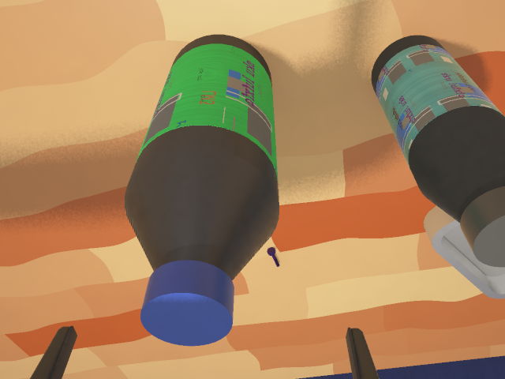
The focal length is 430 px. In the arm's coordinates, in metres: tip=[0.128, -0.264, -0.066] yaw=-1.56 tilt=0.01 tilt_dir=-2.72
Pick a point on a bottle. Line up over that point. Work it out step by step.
Bottle: pixel (204, 187)
Spot straight below the gripper: (212, 309)
Offset right in the image ≈ -0.005 m
Offset up in the image ≈ 0.018 m
Image right, in the arm's axes = (cos(yaw), sin(yaw)) = (cos(-1.56), sin(-1.56)) = (0.011, -1.000)
Image up, in the arm's axes = (-sin(yaw), cos(yaw)) = (1.000, 0.011)
Move = offset right × image right + offset up × image up = -0.005 × (0.011, -1.000) + 0.018 × (1.000, 0.011) = (0.018, 0.005) m
Target = tip + move = (0.128, -0.264) + (0.018, 0.005) = (0.146, -0.259) m
Length of the move = √(0.018² + 0.005²) = 0.019 m
Lined up before the move (within 0.02 m)? 0.019 < 0.02, so yes
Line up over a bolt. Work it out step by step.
Bolt: pixel (272, 253)
Spot straight below the gripper: (212, 309)
Offset right in the image ≈ 0.027 m
Offset up in the image ≈ -0.155 m, after correcting for the viewing angle (in raw pixels, the point is above the landing spot)
Image right, in the arm's axes = (cos(yaw), sin(yaw)) = (cos(-1.56), sin(-1.56)) = (0.011, -1.000)
Image up, in the arm's axes = (-sin(yaw), cos(yaw)) = (1.000, 0.011)
Move = offset right × image right + offset up × image up = 0.027 × (0.011, -1.000) + (-0.155) × (1.000, 0.011) = (-0.155, -0.029) m
Target = tip + move = (0.128, -0.264) + (-0.155, -0.029) = (-0.027, -0.293) m
Length of the move = √((-0.155)² + (-0.029)²) = 0.158 m
Lined up before the move (within 0.02 m)? 0.158 ≥ 0.02, so no
